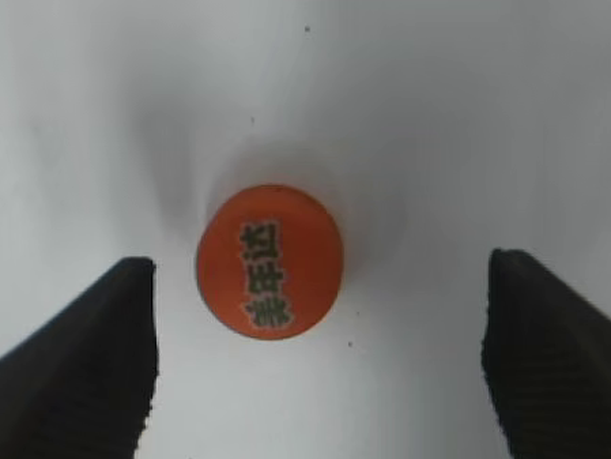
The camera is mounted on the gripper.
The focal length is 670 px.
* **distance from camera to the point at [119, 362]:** 4.0 inches
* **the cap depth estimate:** 4.8 inches
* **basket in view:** no
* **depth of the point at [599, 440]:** 3.1 inches
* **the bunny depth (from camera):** no bunny in this image
